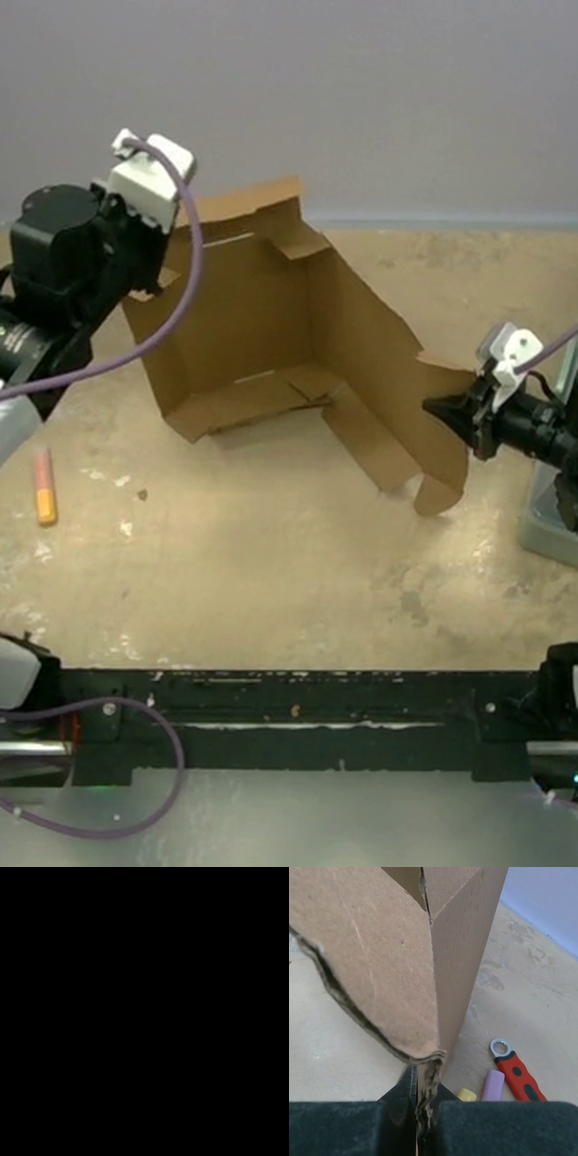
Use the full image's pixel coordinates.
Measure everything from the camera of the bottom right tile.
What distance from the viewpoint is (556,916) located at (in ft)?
1.854

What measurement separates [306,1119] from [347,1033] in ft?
1.201

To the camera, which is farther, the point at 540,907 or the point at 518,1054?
the point at 540,907

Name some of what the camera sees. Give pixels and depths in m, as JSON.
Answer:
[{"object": "wrench", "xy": [518, 1069], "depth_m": 0.366}]

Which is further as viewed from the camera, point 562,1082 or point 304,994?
point 304,994

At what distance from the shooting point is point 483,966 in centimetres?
49.0

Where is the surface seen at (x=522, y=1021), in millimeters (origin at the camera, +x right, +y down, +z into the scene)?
(143, 16, 429)

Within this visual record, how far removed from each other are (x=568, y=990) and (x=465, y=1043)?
23.2cm

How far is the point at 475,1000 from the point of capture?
44.3 centimetres

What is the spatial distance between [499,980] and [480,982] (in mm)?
36

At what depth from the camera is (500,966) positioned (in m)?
0.495

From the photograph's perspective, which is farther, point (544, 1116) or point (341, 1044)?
point (341, 1044)

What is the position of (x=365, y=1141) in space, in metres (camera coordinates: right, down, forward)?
(-0.008, 0.016, 0.031)

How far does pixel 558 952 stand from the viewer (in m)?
0.540

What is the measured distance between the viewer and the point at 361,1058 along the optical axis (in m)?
0.360

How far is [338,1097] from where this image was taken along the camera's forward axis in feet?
1.073

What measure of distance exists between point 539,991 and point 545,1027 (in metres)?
0.074

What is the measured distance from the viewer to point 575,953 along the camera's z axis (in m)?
0.552
